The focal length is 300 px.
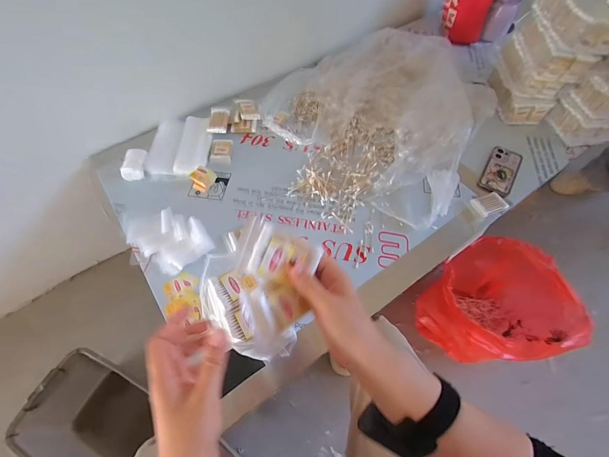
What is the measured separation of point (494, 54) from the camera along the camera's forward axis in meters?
1.02

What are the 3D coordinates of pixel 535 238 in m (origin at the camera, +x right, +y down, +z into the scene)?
(1.049, 0.046, 1.402)

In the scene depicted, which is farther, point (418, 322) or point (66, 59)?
point (418, 322)

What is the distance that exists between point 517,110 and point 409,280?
597 millimetres

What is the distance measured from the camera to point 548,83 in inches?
31.95

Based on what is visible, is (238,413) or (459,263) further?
(459,263)

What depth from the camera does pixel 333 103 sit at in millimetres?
898

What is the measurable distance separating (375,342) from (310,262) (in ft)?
0.34

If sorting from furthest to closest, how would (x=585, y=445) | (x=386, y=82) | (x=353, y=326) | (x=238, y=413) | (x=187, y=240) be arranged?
(x=585, y=445) → (x=386, y=82) → (x=187, y=240) → (x=238, y=413) → (x=353, y=326)

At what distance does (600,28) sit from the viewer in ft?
2.11

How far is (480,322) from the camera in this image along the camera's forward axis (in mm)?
1087

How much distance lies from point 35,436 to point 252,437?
57.2 cm

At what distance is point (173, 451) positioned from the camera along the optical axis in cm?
24.9

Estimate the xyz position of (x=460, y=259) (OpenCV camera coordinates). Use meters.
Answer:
(0.555, 0.108, 1.090)

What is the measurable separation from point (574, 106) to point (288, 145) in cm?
79.9

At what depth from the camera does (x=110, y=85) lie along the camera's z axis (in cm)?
79.4

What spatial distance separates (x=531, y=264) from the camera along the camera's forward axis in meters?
0.85

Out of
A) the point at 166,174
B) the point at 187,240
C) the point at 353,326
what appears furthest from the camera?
the point at 166,174

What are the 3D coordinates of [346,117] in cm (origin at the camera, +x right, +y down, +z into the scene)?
(12.2, -32.3, 88.2)

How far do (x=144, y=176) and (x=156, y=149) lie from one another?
3.43 inches

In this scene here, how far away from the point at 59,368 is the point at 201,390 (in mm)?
838

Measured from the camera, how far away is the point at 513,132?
88.9 cm

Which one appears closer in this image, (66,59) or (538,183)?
(66,59)
